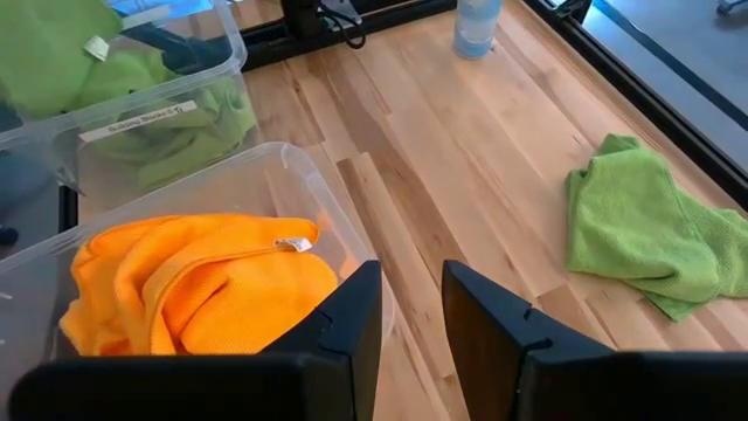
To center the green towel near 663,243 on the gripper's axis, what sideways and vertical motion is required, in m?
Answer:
right: 0.274 m and down: 0.109 m
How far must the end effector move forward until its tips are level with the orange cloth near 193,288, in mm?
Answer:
127 mm
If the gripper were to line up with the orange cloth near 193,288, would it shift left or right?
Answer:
left
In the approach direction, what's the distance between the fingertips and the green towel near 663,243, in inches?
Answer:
9.9 in
